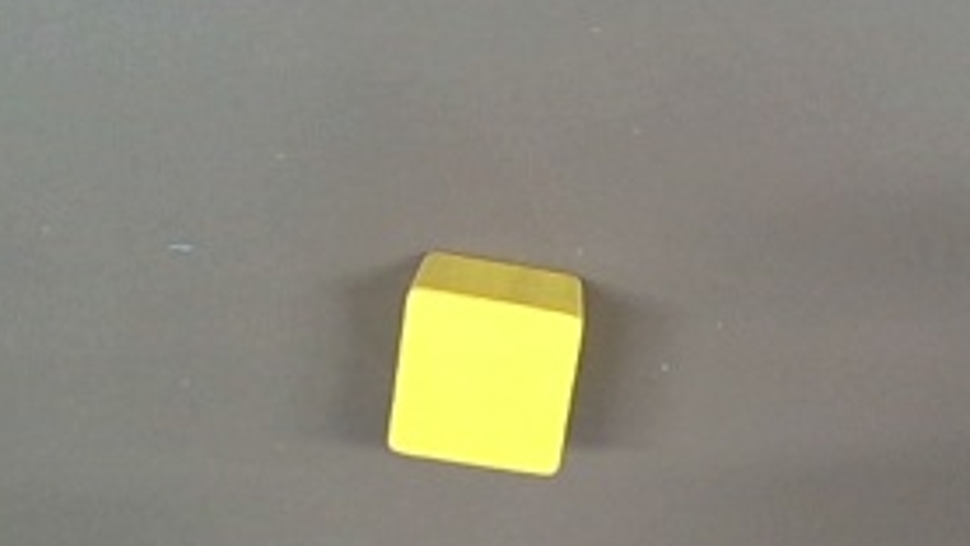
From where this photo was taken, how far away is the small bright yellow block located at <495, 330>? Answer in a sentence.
From the viewpoint of this photo, the small bright yellow block located at <495, 330> is 376 mm away.
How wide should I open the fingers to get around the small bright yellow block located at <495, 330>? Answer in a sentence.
For the small bright yellow block located at <495, 330>, the width is 47 mm.
